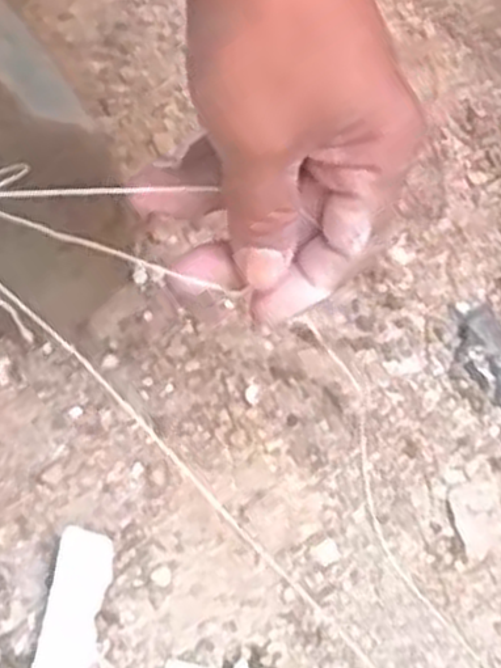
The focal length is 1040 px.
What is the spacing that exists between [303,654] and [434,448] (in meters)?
0.103

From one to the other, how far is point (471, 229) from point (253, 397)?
0.456 ft

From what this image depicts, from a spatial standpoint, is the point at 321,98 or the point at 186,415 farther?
the point at 186,415

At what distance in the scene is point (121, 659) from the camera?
0.428 m

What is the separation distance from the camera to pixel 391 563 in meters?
0.458

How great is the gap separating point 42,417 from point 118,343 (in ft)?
0.157

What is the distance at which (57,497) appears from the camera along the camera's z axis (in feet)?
1.455

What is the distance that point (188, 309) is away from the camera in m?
0.485

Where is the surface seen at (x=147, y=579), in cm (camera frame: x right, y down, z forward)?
(-4.3, 10.0, 44.0)

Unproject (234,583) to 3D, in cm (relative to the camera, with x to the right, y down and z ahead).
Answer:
(-0.8, 10.2, 44.4)

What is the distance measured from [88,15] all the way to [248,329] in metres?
0.181

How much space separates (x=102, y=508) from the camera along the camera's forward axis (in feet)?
1.462

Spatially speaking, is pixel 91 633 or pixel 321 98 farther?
pixel 91 633

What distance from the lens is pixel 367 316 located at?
50.2 cm

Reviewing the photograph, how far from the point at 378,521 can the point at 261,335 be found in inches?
3.77

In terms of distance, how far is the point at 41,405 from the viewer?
1.483 feet

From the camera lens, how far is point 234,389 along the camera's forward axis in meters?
0.469

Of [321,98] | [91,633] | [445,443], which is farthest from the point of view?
[445,443]

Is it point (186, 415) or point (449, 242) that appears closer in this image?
point (186, 415)

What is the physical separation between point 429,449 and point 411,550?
1.70 inches

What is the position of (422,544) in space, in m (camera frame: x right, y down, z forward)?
(0.071, 0.087, 0.460)

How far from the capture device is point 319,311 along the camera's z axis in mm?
501

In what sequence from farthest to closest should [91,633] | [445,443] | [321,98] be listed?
[445,443]
[91,633]
[321,98]
